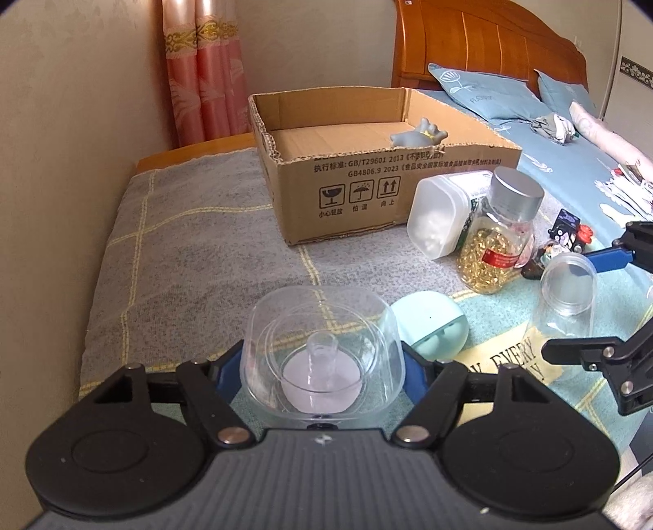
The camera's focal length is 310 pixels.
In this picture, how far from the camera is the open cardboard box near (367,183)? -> 22.4 cm
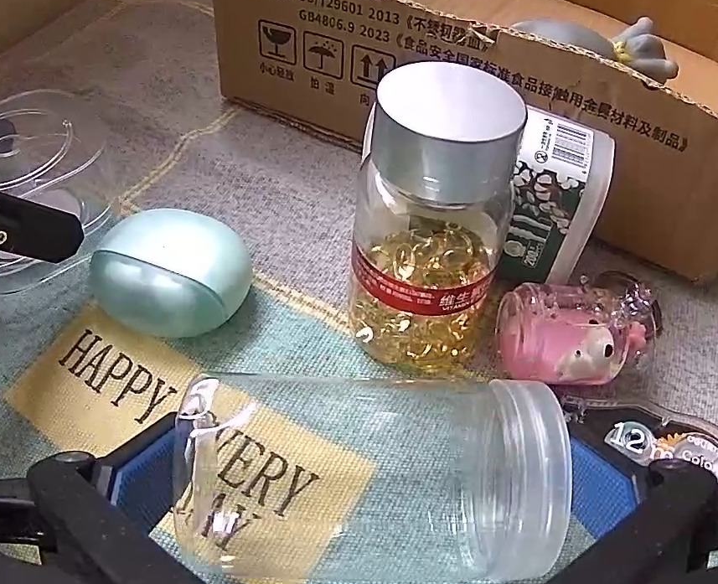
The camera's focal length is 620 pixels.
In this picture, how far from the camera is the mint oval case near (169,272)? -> 20.0 cm
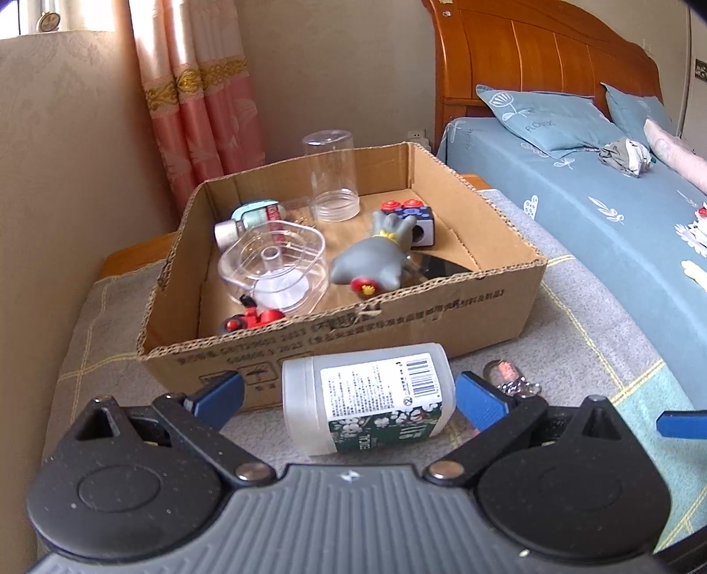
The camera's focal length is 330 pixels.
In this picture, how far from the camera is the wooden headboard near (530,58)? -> 93.7 cm
